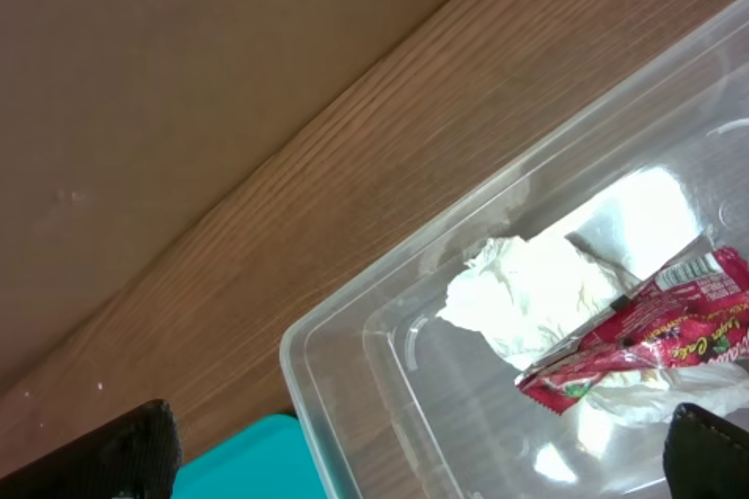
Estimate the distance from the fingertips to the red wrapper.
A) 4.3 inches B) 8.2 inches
B)

